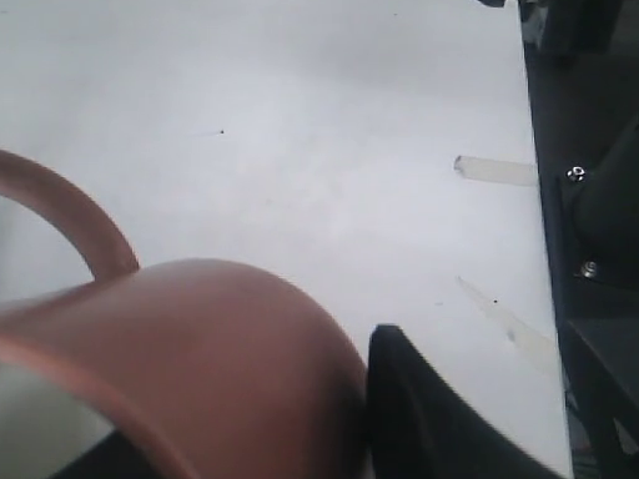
Q1. How far is the point at (584, 265) from me, looking through this camera?
A1. 34.9 centimeters

Q2. How far apart, point to point, are the point at (424, 346) and the point at (328, 251)?
A2. 7.5 centimeters

Q3. Need depth of the point at (424, 346) from the camera.
A3. 32.9 centimeters

Q4. I want to know how far the point at (100, 105) is from the camera.
A4. 41.0 centimeters

Q5. Depth reading at the point at (328, 251)?
A5. 35.7 centimeters

